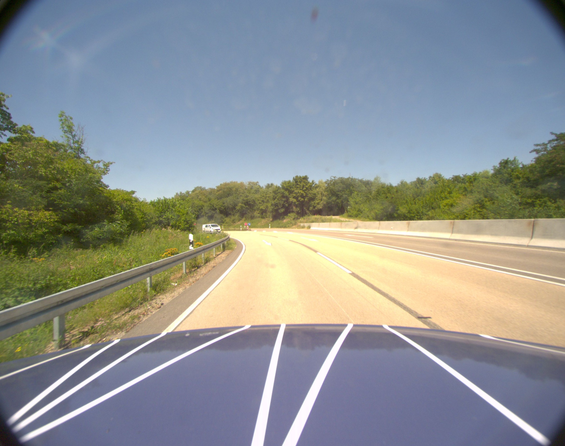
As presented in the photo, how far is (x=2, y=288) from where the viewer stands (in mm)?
3476

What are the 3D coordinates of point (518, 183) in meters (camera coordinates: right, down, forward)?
(27.02, -4.76, 22.83)

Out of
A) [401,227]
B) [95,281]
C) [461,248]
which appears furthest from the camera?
[401,227]

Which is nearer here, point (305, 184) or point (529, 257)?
point (529, 257)

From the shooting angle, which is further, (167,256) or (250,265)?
(167,256)

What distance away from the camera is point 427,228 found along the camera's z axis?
1348 cm

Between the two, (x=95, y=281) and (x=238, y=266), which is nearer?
(x=95, y=281)

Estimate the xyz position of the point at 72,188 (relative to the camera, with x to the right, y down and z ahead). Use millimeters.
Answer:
(-11976, -2101, 11246)

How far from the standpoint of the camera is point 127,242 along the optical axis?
604 inches

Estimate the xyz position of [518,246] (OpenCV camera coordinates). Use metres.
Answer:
(10.05, 0.92, 8.50)

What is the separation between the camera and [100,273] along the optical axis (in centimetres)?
576

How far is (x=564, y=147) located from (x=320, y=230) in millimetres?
24769

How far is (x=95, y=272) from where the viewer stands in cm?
557

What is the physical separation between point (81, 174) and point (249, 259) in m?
10.9

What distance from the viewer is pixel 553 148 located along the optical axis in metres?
18.0

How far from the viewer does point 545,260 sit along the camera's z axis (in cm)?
646

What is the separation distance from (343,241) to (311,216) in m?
34.1

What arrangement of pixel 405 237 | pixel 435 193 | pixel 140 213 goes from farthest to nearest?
pixel 435 193 → pixel 140 213 → pixel 405 237

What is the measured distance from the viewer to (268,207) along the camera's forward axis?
224 ft

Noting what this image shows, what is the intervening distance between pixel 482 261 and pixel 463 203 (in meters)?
24.7

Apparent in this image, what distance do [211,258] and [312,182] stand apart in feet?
144

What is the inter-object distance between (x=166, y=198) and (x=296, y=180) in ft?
111

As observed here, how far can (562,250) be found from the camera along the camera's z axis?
7.20 m
